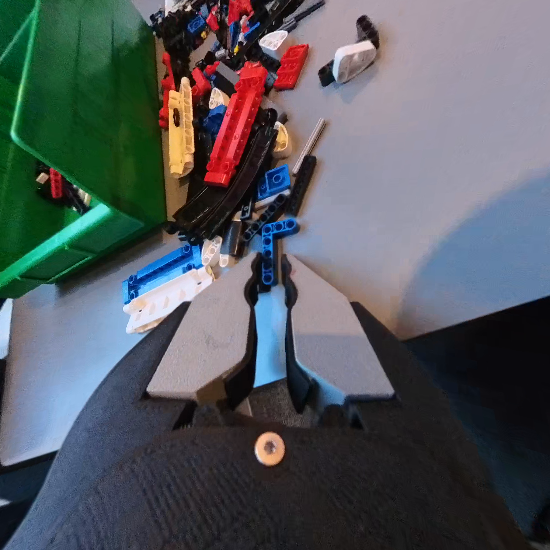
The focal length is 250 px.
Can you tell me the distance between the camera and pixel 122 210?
165 mm

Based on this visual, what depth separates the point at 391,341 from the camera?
0.079 meters

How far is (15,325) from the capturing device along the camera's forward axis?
305mm

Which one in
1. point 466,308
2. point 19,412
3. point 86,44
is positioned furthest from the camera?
point 19,412

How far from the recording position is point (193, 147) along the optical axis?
19.7cm

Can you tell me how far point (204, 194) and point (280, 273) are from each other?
0.091m

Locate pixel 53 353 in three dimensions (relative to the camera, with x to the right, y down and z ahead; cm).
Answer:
(-23.2, 8.2, 25.2)

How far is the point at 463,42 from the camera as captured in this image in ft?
0.440

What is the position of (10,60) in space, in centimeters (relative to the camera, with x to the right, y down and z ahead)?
(-31.8, -25.8, 29.4)

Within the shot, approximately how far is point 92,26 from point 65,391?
31.5cm

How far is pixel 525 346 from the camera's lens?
6.25 inches

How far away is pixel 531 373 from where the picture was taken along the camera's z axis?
0.518 ft

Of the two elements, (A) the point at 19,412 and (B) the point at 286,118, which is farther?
(A) the point at 19,412

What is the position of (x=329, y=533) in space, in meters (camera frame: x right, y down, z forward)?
(0.009, 0.042, 0.039)

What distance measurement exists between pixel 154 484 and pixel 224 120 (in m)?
0.211

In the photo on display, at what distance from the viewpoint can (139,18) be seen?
0.273 metres

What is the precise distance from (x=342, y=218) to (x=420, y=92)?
81 millimetres

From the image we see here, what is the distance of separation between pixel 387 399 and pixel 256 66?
0.241m

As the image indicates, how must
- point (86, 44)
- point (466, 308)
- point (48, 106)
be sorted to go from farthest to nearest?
point (86, 44) > point (48, 106) > point (466, 308)

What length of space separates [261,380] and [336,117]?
0.565ft

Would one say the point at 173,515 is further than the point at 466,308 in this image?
No

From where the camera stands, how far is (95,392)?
63 mm

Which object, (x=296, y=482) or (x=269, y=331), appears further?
(x=269, y=331)
